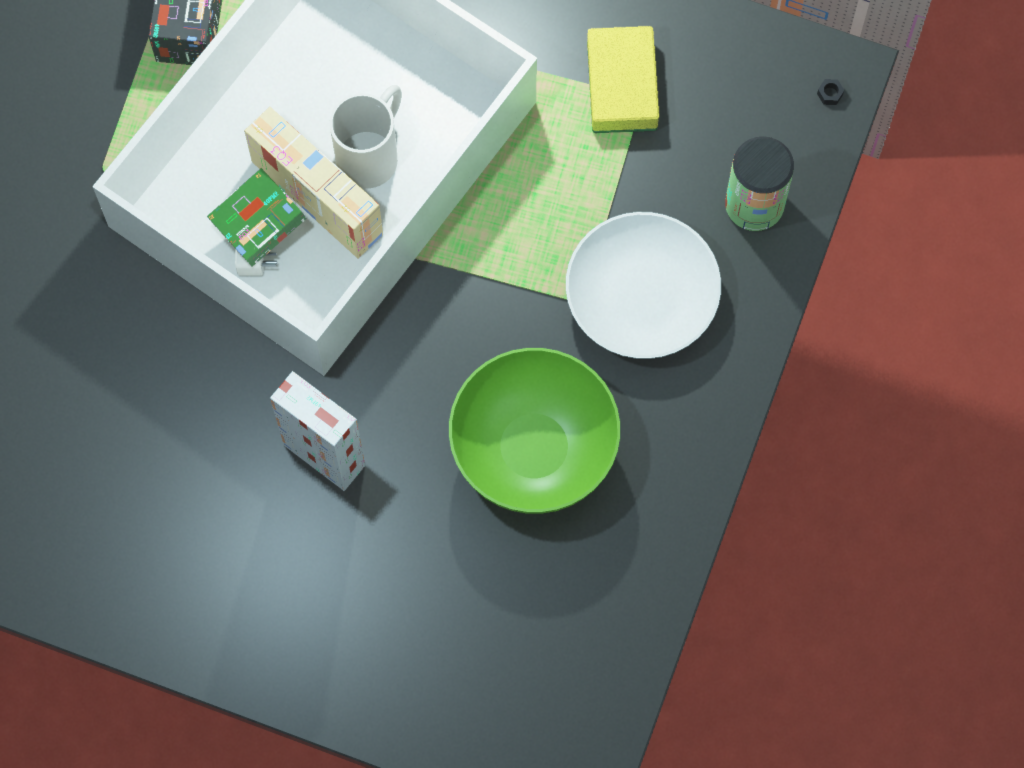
Prompt: Need to know if pixel (962, 17) is further from the camera than the bowl at (534, 430).
Response: Yes.

Prompt: The box at (314, 182) is how far from the camera? In feet, please. No need to be exact.
Response: 10

Prompt: From where this photo was taken, how far away is pixel (641, 224)? In feet, please. No need to be exact.
Response: 10

Prompt: Which one is more distant from the lens: pixel (871, 226) or pixel (462, 54)?
Response: pixel (871, 226)

Prompt: distance from camera to pixel (612, 437)? In feet, please. No need to be exact.
Response: 10

Prompt: Checking: how far is the box at (314, 182) from pixel (871, 226)? In feet, please. No need to be exact.
Response: 4

Prompt: Give me the depth of pixel (667, 302). In feet, please. No need to be exact.
Response: 10

Prompt: How far is pixel (667, 302) to pixel (962, 17)? In feet, please. No need to be exact.
Response: 4

